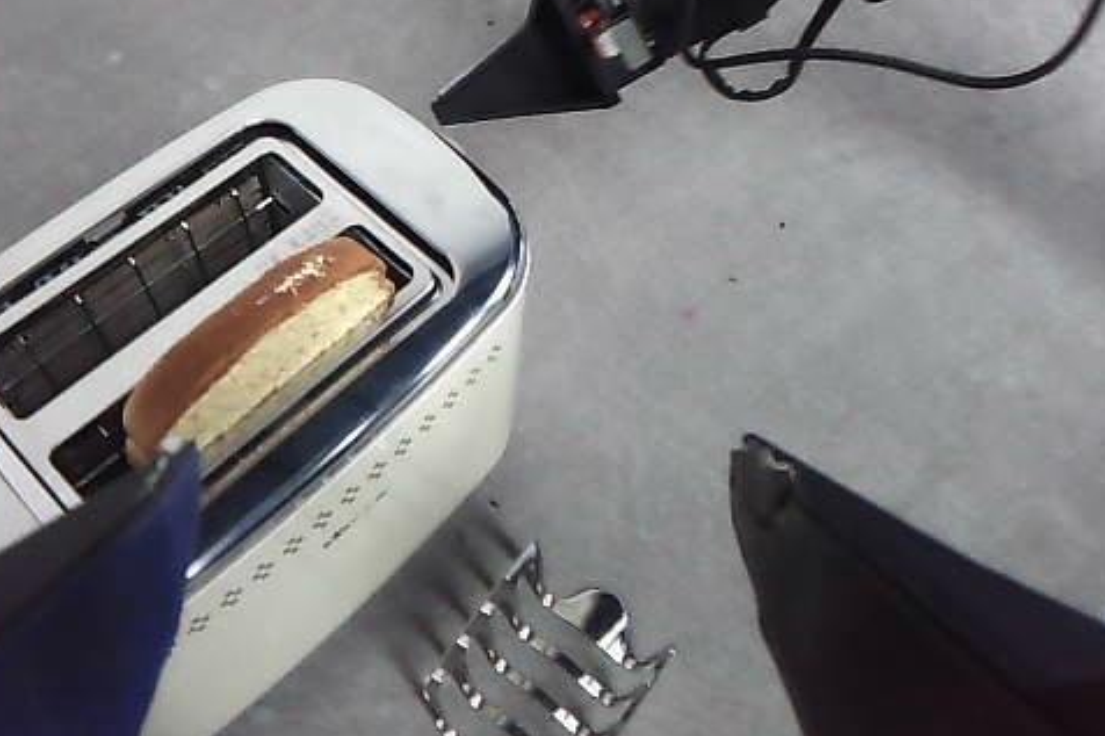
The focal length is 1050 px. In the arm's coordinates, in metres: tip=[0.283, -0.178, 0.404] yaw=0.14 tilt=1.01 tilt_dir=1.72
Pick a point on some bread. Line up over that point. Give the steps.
Bread: at (323, 293)
Where the gripper would land: below the picture
Offset right in the picture ≈ -0.051 m
Offset up in the picture ≈ 0.140 m
Picture right, in the arm's axes = (cos(yaw), sin(yaw)) = (cos(0.14), sin(0.14)) = (0.990, 0.140)
Picture up, in the arm's axes = (-sin(yaw), cos(yaw)) = (-0.140, 0.990)
Move = offset right × picture right + offset up × picture up = -0.051 × (0.990, 0.140) + 0.140 × (-0.140, 0.990) = (-0.070, 0.131) m
Target = tip + move = (0.283, -0.178) + (-0.070, 0.131) = (0.213, -0.047) m
Length of the move = √((-0.070)² + 0.131²) = 0.149 m
Lined up already (within 0.02 m)? 0.149 ≥ 0.02, so no
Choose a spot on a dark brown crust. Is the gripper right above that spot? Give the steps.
Dark brown crust: at (210, 351)
Where the gripper would land: below the picture
Offset right in the picture ≈ -0.084 m
Offset up in the picture ≈ 0.116 m
Picture right, in the arm's axes = (cos(yaw), sin(yaw)) = (cos(0.14), sin(0.14)) = (0.990, 0.140)
Picture up, in the arm's axes = (-sin(yaw), cos(yaw)) = (-0.140, 0.990)
Move = offset right × picture right + offset up × picture up = -0.084 × (0.990, 0.140) + 0.116 × (-0.140, 0.990) = (-0.099, 0.103) m
Target = tip + move = (0.283, -0.178) + (-0.099, 0.103) = (0.184, -0.075) m
Length of the move = √((-0.099)² + 0.103²) = 0.143 m
Lined up (within 0.02 m)? 0.143 ≥ 0.02, so no
